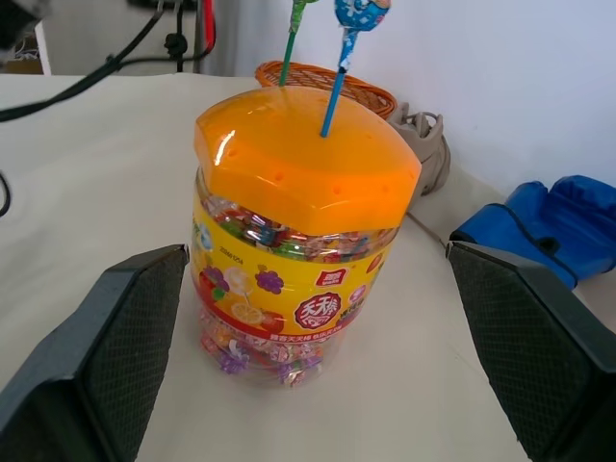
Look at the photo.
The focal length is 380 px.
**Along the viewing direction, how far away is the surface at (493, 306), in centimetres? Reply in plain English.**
The depth of the surface at (493, 306) is 8.0 centimetres.

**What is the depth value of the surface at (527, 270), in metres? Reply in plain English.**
The surface at (527, 270) lies at roughly 0.074 metres from the camera.

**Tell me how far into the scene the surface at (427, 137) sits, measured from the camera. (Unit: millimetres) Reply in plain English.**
The surface at (427, 137) appears at a camera distance of 546 millimetres.

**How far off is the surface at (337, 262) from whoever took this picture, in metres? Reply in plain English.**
The range from the camera to the surface at (337, 262) is 0.219 metres.

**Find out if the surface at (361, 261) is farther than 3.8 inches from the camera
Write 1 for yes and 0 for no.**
1

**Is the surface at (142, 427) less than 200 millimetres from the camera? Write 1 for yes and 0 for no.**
1

